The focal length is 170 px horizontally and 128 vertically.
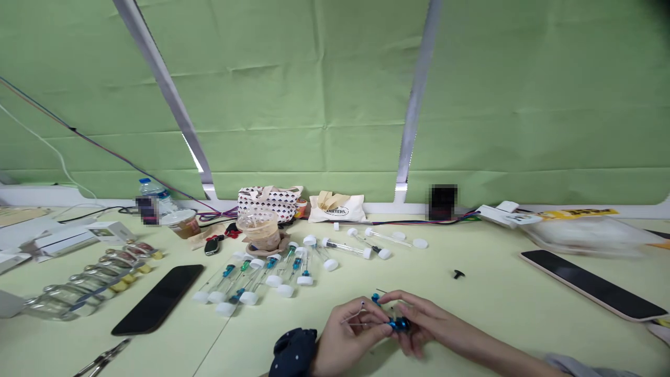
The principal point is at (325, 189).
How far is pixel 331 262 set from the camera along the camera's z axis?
0.406 m

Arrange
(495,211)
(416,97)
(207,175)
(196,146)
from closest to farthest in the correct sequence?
(416,97) → (495,211) → (196,146) → (207,175)

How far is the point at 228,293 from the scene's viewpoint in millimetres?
359

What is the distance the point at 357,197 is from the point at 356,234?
0.165 m

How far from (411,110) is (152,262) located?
0.949m

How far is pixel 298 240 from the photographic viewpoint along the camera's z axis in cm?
50.2

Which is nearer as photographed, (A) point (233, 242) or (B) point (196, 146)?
(A) point (233, 242)

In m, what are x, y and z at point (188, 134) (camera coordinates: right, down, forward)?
(-0.525, -0.277, 0.636)

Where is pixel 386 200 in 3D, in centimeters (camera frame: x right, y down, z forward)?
(21.7, 5.0, 59.6)

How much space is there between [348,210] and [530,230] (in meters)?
0.518

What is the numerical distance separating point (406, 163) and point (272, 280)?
1.964ft

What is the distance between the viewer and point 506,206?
50.6 centimetres

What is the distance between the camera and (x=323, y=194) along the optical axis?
57.8 centimetres

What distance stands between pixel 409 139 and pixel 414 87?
0.177 metres

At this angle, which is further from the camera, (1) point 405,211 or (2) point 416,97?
(1) point 405,211

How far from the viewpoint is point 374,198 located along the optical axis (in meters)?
0.602

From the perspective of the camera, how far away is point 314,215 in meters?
0.610

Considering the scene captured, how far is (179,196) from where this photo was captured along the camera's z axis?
753mm

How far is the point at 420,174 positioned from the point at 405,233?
255 mm

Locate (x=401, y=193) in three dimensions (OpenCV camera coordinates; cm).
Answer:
(27.0, 2.2, 59.4)

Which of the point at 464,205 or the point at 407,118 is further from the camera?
the point at 464,205

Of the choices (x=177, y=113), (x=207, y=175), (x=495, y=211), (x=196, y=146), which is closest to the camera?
(x=495, y=211)

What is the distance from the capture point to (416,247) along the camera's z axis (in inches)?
18.31
